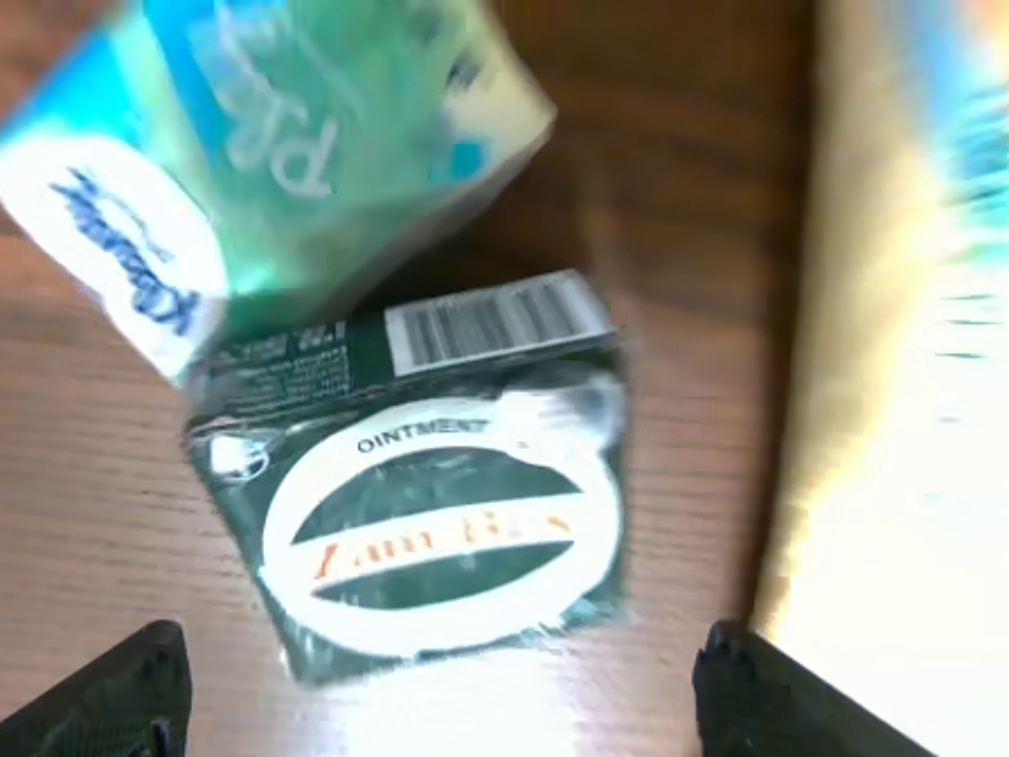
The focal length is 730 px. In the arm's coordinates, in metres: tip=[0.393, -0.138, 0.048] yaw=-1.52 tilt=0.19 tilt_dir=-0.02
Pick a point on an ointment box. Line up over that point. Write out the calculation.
Ointment box: at (420, 508)
Spot straight below the gripper: (428, 551)
Error right in the image ≈ -0.002 m
Error up in the image ≈ 0.008 m
Image right, in the arm's axes = (cos(yaw), sin(yaw)) = (cos(-1.52), sin(-1.52)) = (0.051, -0.999)
Image up, in the arm's axes = (-sin(yaw), cos(yaw)) = (0.999, 0.051)
Move = error right · image right + error up · image up = -0.002 · (0.051, -0.999) + 0.008 · (0.999, 0.051) = (0.008, 0.002) m
Target = tip + move = (0.393, -0.138) + (0.008, 0.002) = (0.401, -0.136) m
Length of the move = √(0.008² + 0.002²) = 0.008 m
Already lined up (within 0.02 m)? 0.008 < 0.02, so yes
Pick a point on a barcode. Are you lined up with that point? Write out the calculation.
Barcode: at (485, 332)
Spot straight below the gripper: (428, 551)
Error right in the image ≈ 0.009 m
Error up in the image ≈ 0.039 m
Image right, in the arm's axes = (cos(yaw), sin(yaw)) = (cos(-1.52), sin(-1.52)) = (0.051, -0.999)
Image up, in the arm's axes = (-sin(yaw), cos(yaw)) = (0.999, 0.051)
Move = error right · image right + error up · image up = 0.009 · (0.051, -0.999) + 0.039 · (0.999, 0.051) = (0.039, -0.007) m
Target = tip + move = (0.393, -0.138) + (0.039, -0.007) = (0.432, -0.145) m
Length of the move = √(0.039² + (-0.007)²) = 0.040 m
Lined up (within 0.02 m)? 0.040 ≥ 0.02, so no
